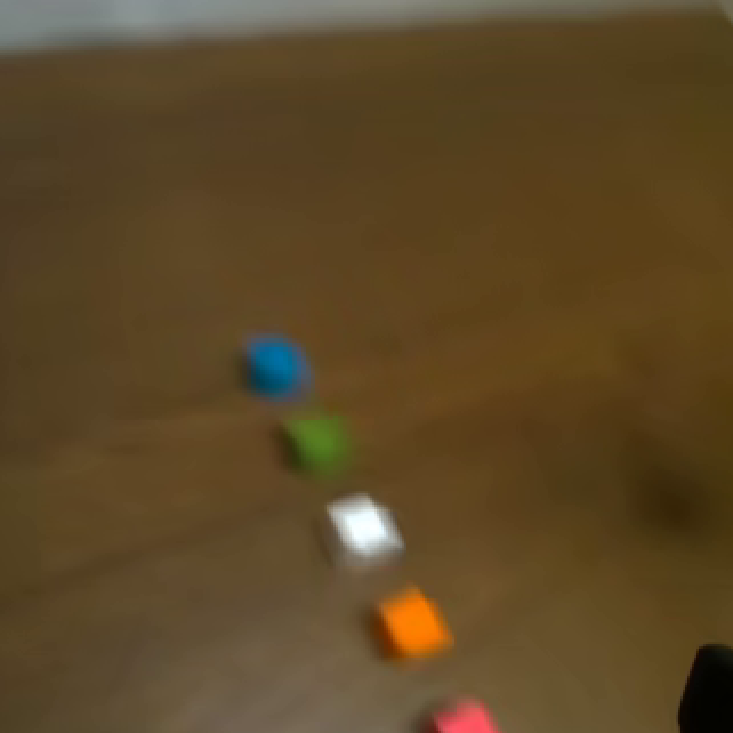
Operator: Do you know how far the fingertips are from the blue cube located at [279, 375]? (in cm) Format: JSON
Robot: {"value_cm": 37.2}
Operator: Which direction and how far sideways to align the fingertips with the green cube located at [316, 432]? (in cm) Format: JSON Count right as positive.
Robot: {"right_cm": -2.2}
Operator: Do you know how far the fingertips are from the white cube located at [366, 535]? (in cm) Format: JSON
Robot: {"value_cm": 33.2}
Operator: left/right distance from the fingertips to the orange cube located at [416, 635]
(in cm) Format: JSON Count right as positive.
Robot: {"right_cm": 3.8}
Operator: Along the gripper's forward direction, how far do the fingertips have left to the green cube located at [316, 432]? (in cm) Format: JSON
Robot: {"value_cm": 33.0}
